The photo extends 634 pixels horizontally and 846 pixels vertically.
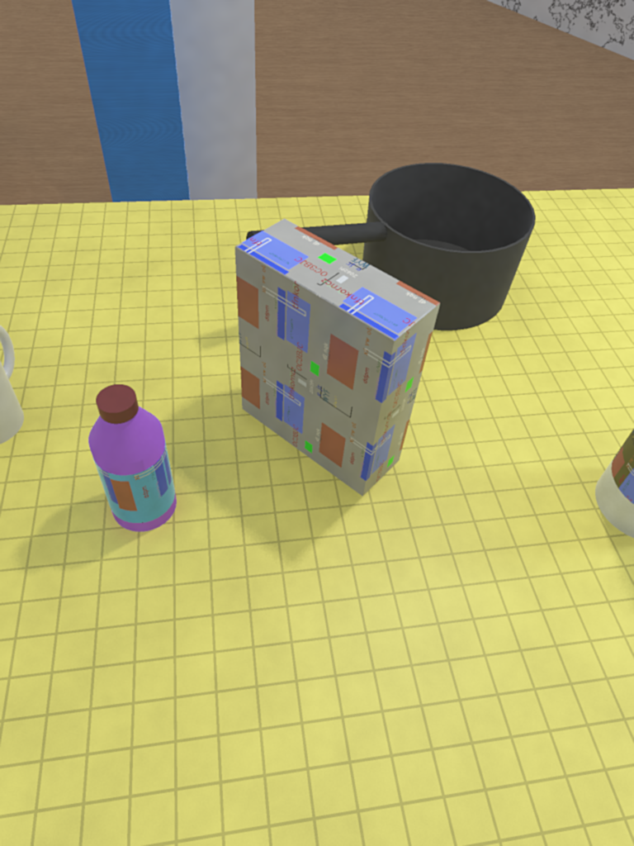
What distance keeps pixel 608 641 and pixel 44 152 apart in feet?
8.396

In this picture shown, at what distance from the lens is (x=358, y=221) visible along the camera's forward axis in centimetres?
93.1

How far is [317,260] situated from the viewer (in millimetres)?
518

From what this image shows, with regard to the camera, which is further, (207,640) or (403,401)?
(403,401)

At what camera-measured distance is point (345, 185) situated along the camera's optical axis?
93.13 inches

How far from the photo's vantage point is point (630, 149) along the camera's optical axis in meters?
2.701

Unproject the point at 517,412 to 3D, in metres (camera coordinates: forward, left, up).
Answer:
(0.700, -0.222, 0.011)

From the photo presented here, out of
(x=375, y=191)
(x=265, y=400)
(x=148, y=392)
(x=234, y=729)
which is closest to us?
(x=234, y=729)

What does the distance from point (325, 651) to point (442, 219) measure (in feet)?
2.020

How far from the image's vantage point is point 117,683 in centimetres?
48.9

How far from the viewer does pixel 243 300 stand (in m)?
0.561

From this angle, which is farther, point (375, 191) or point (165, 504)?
point (375, 191)

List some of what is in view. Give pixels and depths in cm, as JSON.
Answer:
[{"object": "bottle", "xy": [132, 460], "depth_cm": 49.9}]

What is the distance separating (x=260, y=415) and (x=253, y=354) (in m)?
0.083

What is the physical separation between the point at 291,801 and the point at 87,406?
0.425 meters

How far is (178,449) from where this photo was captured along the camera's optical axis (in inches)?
25.19

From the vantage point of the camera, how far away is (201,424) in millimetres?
663

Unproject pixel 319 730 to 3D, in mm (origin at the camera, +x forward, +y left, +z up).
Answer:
(476, -2, -231)
